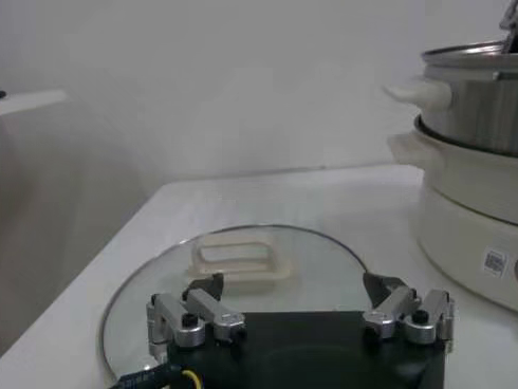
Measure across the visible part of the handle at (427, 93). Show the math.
True size ~ 5.7 cm
Edge pixels: (386, 93), (451, 93)
Size in pixels = 451 - 386 = 65 px
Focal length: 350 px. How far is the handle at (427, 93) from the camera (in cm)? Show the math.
Distance = focal length * true size / size in pixels = 350 * 5.7 / 65 = 30.7 cm
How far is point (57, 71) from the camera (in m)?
0.67
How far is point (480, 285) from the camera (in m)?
0.32
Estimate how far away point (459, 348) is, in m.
0.28
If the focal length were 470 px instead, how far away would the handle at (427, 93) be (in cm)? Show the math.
Distance = focal length * true size / size in pixels = 470 * 5.7 / 65 = 41.2 cm
